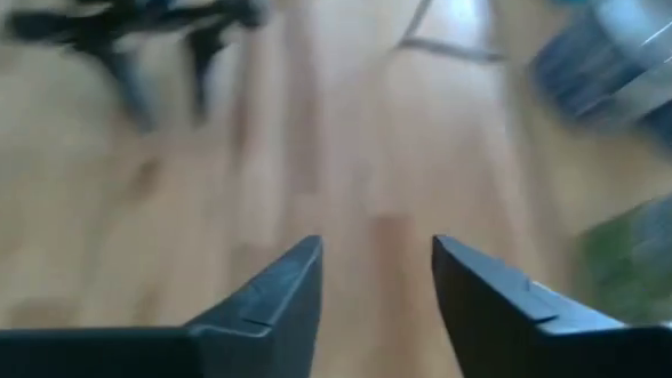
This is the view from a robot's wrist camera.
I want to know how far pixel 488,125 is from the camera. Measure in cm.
44.7cm
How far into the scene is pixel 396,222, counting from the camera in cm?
35.6cm
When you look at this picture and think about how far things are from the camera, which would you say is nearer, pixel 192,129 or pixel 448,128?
Pixel 192,129
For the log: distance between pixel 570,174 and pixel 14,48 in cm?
59.5cm
